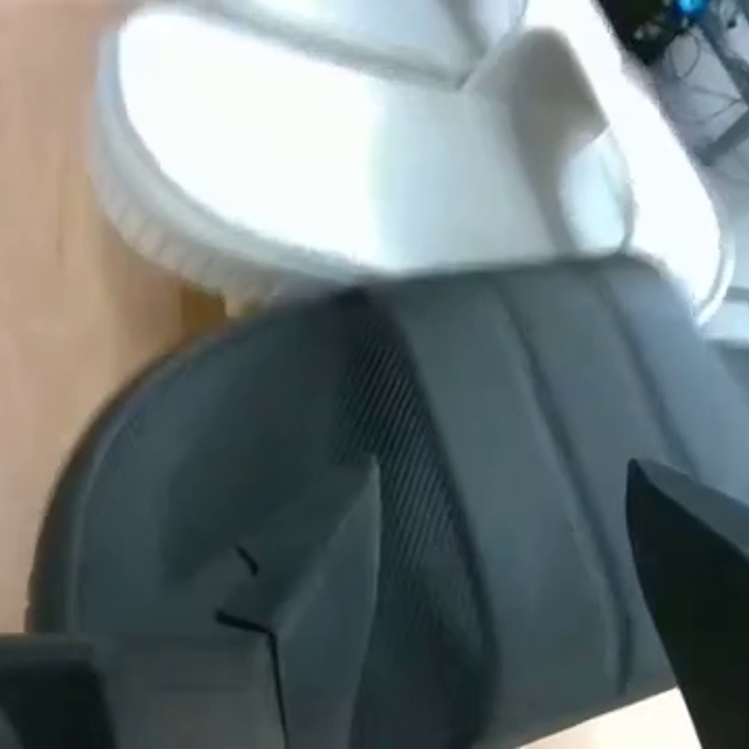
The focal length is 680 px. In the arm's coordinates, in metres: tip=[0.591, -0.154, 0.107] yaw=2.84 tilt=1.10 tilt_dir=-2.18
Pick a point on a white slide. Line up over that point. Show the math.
White slide: at (319, 163)
Spot straight below the gripper: (288, 646)
Gap right in the picture ≈ -0.035 m (measured in the arm's xy plane; from this camera angle, the point appears right of the landing spot)
Gap up in the picture ≈ 0.094 m
Picture right, in the arm's axes = (cos(yaw), sin(yaw)) = (cos(2.84), sin(2.84)) = (-0.955, 0.297)
Picture up, in the arm's axes = (-sin(yaw), cos(yaw)) = (-0.297, -0.955)
Move = gap right * picture right + gap up * picture up = -0.035 * (-0.955, 0.297) + 0.094 * (-0.297, -0.955) = (0.006, -0.100) m
Goal = tip + move = (0.591, -0.154) + (0.006, -0.100) = (0.597, -0.254) m
Length of the move = sqrt(0.006^2 + (-0.100)^2) = 0.100 m
Lined up already (within 0.02 m)? 0.100 >= 0.02, so no
